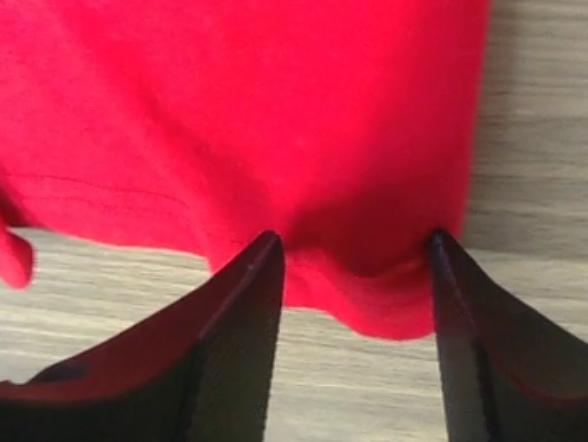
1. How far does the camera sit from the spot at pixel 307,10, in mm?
124 mm.
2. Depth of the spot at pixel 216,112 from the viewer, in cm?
15 cm.
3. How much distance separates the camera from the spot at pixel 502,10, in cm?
11 cm.
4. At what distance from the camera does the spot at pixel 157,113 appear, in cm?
16 cm.
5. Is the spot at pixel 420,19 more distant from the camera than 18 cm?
No.
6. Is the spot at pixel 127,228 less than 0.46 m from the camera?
Yes.
